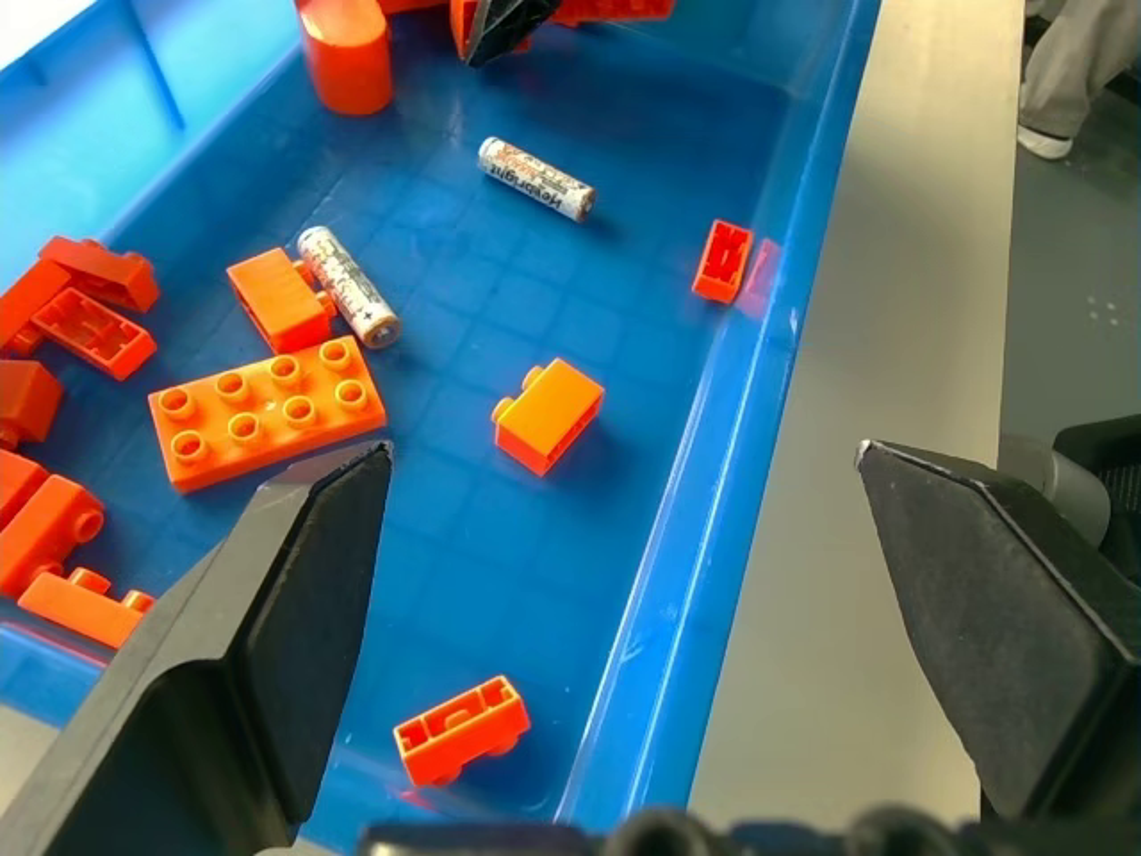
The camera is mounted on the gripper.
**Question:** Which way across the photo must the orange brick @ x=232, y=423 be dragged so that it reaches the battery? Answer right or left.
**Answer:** right

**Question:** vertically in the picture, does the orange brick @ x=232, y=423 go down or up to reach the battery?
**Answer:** up

